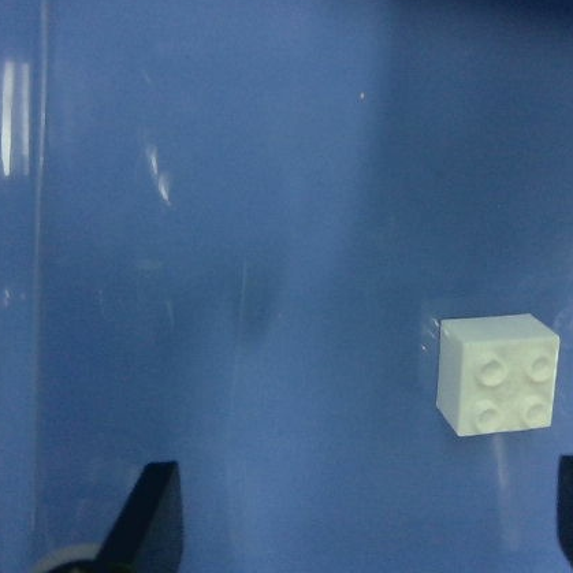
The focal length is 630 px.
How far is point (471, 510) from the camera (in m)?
0.229
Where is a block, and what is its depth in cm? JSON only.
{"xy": [498, 361], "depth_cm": 19.0}
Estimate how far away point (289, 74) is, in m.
0.176
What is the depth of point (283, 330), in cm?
19.6
